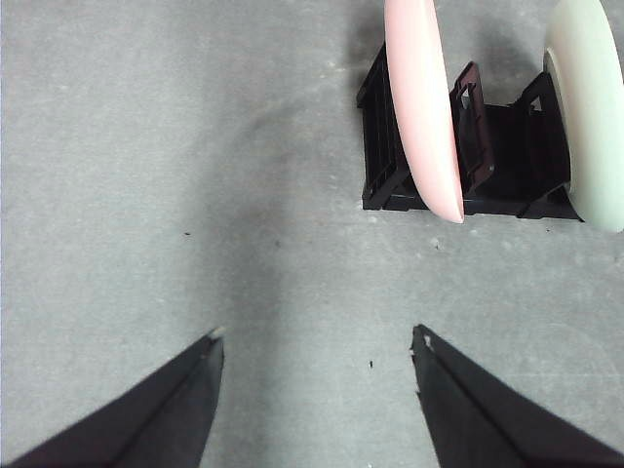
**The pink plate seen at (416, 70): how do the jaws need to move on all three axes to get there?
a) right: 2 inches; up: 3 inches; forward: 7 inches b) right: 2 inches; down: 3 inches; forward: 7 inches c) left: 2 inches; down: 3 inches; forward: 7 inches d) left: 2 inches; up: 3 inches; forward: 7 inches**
a)

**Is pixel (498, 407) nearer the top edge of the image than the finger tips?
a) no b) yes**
a)

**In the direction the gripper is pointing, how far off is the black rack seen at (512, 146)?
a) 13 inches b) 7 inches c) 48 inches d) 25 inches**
a)

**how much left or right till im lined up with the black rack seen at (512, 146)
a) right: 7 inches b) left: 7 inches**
a)

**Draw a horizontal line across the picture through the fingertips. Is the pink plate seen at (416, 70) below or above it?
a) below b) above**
b)

